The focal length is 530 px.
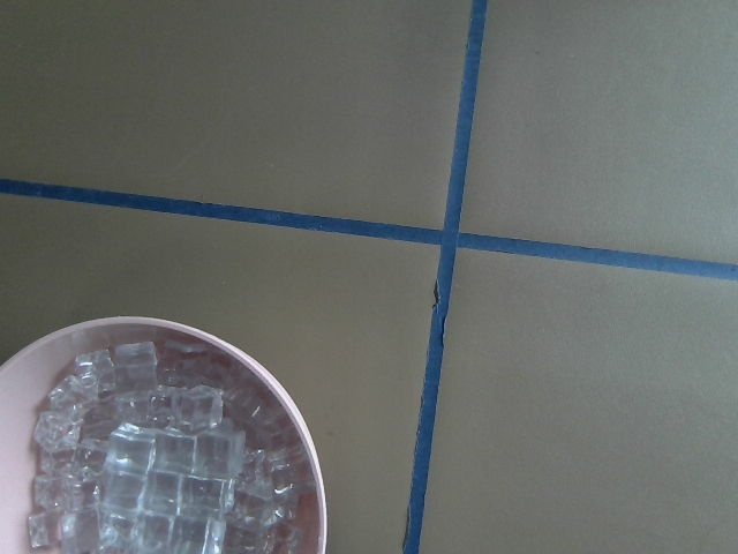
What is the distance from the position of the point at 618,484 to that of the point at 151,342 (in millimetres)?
311

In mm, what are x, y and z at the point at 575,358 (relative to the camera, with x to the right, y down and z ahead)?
(136, 55, 353)

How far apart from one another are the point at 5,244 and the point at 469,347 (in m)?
0.334

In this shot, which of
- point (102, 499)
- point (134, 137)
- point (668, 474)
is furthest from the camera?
point (134, 137)

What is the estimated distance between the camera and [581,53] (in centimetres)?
36.0

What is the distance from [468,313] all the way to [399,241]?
0.067 metres

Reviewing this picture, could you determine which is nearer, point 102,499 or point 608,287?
point 102,499

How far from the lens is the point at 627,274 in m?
0.353

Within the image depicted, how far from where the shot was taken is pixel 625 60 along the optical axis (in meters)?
0.358

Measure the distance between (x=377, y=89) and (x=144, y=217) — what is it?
185 millimetres

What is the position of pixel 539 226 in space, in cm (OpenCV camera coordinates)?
(11.3, -3.2, 35.7)

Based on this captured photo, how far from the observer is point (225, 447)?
0.304 m

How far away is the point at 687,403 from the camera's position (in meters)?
0.349

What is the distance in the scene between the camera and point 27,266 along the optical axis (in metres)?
0.376

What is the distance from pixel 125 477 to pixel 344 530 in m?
0.144

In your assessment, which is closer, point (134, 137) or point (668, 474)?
point (668, 474)

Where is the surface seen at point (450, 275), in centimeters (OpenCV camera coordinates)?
(5.4, 0.0, 36.0)

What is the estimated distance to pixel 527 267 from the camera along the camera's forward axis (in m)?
0.357

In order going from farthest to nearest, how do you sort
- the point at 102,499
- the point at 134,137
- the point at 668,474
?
the point at 134,137, the point at 668,474, the point at 102,499

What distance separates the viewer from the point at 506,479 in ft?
1.158

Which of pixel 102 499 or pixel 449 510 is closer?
pixel 102 499

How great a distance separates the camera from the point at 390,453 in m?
0.357

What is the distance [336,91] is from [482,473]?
0.277 m
